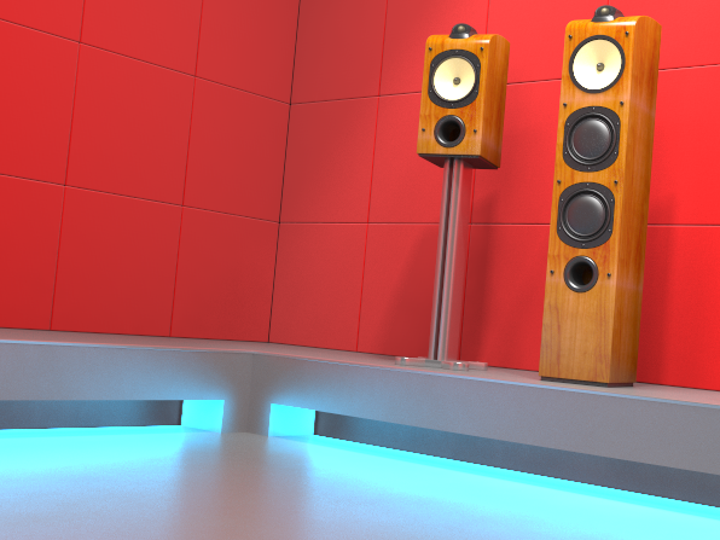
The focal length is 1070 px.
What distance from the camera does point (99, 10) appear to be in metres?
3.85

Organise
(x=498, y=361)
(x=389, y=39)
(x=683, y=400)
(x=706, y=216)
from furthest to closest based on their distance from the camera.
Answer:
(x=389, y=39) → (x=498, y=361) → (x=706, y=216) → (x=683, y=400)

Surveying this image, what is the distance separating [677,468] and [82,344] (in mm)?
1568

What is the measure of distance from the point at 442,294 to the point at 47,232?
1.41 m

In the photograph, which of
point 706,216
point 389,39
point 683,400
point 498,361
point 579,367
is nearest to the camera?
point 683,400

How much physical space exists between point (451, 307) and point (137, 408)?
995 mm

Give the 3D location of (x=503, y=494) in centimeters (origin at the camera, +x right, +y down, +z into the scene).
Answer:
(33, 52, 245)

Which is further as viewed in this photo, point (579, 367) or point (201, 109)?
point (201, 109)

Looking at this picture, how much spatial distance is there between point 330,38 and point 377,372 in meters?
1.87

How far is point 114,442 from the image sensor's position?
287cm

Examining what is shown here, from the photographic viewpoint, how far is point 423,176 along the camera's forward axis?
3.99 meters

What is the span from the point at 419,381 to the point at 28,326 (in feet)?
4.93

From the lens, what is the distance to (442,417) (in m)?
2.83

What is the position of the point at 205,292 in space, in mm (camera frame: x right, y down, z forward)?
(-597, 89, 4234)

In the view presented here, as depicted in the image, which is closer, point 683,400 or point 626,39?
point 683,400

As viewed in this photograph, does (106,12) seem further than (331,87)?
No

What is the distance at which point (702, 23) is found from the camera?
10.7ft

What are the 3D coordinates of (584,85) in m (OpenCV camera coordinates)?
(0.62, -0.51, 2.91)

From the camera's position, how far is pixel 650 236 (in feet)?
10.9

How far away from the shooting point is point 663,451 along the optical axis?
239 cm

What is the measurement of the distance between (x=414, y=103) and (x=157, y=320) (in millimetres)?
1264

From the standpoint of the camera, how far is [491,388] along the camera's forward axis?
2.74 meters

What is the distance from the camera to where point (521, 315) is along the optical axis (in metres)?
3.64
